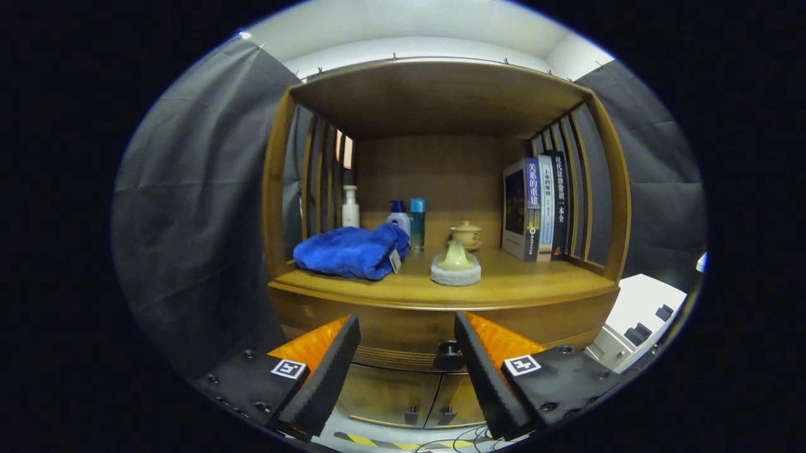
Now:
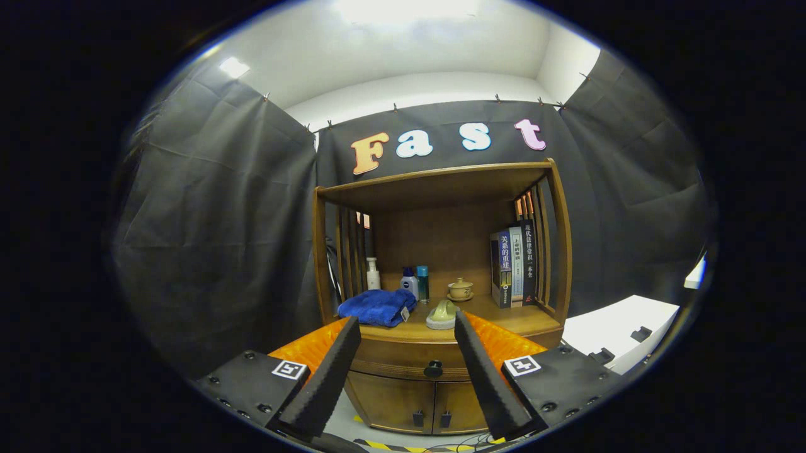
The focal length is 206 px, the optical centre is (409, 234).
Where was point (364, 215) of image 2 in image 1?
[346, 137]
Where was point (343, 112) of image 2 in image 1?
[337, 63]
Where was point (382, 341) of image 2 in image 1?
[364, 305]
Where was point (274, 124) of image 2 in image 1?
[261, 68]
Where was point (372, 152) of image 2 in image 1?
hidden
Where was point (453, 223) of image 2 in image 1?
[458, 153]
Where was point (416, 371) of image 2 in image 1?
[417, 358]
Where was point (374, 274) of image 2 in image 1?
[352, 207]
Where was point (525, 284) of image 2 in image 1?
[555, 230]
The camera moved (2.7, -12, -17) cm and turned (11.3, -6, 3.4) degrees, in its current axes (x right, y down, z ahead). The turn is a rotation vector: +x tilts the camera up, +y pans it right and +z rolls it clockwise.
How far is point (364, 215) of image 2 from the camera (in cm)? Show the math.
Same point in image 1: (346, 137)
Lens distortion: too large to triangulate
Estimated depth ≈ 75.5 cm
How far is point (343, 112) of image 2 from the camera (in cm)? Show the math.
Same point in image 1: (337, 63)
Lens distortion: too large to triangulate
Estimated depth ≈ 160.8 cm
